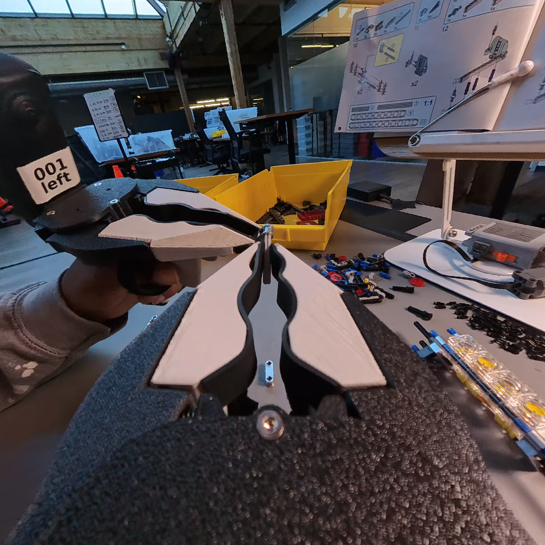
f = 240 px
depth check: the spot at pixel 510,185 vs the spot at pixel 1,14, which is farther the spot at pixel 1,14
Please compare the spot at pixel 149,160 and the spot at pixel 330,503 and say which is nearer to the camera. the spot at pixel 330,503
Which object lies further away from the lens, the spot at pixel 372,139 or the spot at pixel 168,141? the spot at pixel 372,139
